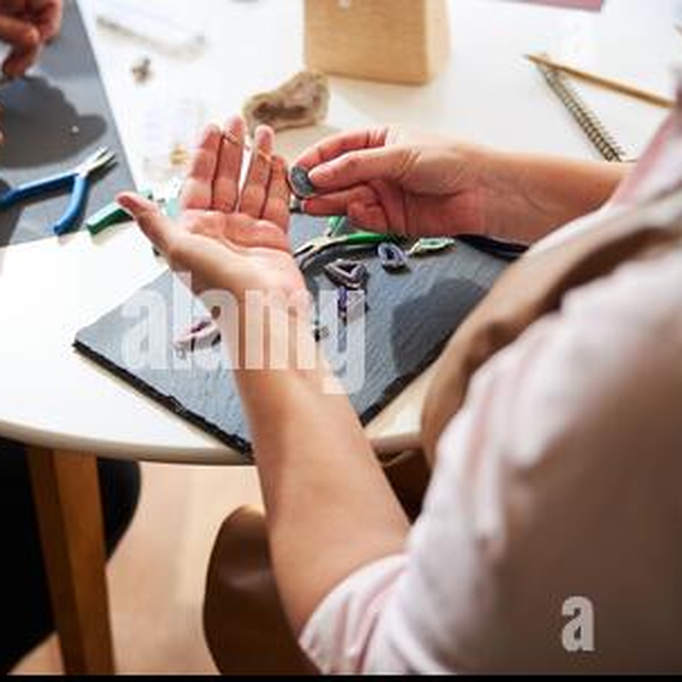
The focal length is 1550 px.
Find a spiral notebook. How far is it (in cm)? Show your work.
Pixel: (584, 115)
Edges: (539, 64), (622, 160)
Size in the image = sqrt((622 - 539)^2 + (160 - 64)^2) = 127 px
True size ≈ 10.7 cm
Distance from the camera = focal length * true size / size in the image = 1550 * 10.7 / 127 = 130.6 cm
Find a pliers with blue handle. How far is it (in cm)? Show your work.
Pixel: (61, 183)
Edges: (1, 208), (115, 158)
Size in the image = sqrt((115 - 1)^2 + (208 - 158)^2) = 124 px
True size ≈ 10.1 cm
Distance from the camera = focal length * true size / size in the image = 1550 * 10.1 / 124 = 126.2 cm
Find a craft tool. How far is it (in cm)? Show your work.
Pixel: (604, 82)
Edges: (527, 55), (674, 106)
Size in the image = sqrt((674 - 527)^2 + (106 - 55)^2) = 156 px
True size ≈ 13.3 cm
Distance from the camera = focal length * true size / size in the image = 1550 * 13.3 / 156 = 132.1 cm
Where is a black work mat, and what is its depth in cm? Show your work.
Pixel: (386, 331)
Edges: (84, 354), (507, 264)
Size in the image = sqrt((507 - 84)^2 + (354 - 264)^2) = 432 px
True size ≈ 31.5 cm
Distance from the camera = focal length * true size / size in the image = 1550 * 31.5 / 432 = 113.0 cm
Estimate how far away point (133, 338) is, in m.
1.130
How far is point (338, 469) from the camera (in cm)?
100.6
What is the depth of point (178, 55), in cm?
139.7
